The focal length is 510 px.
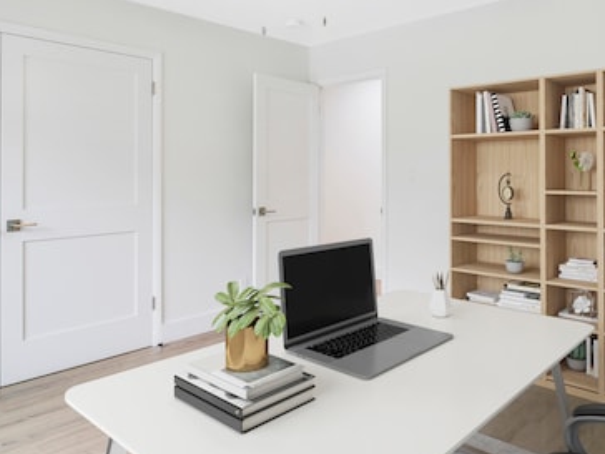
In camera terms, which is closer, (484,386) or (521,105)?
(484,386)

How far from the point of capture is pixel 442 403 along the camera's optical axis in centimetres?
131

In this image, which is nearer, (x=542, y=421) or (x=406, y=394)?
(x=406, y=394)

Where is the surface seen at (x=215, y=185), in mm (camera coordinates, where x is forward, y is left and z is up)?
(4158, 697, 350)

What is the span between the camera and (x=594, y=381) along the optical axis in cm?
291

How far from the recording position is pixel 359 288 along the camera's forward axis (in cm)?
189

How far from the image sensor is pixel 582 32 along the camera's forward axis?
3001 mm

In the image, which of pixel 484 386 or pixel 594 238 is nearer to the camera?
pixel 484 386

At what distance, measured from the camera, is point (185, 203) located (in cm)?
399

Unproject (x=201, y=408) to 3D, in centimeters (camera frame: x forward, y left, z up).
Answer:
(131, 24, -44)

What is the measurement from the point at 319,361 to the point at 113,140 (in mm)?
2608

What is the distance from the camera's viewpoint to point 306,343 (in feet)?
5.58

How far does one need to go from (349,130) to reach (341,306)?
14.6 ft

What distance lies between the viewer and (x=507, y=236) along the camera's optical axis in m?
3.39

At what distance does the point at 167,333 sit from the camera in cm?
398

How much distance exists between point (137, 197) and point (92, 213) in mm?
332

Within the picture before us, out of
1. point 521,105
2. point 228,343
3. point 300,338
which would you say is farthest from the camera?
point 521,105

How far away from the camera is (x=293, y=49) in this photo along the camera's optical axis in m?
4.64

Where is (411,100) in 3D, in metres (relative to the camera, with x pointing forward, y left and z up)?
(3.98, -0.89, 1.03)

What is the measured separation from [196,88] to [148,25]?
57cm

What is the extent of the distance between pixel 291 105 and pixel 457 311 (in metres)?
2.80

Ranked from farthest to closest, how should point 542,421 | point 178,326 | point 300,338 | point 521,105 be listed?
point 178,326 > point 521,105 > point 542,421 > point 300,338

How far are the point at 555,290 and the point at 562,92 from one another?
1.25 meters
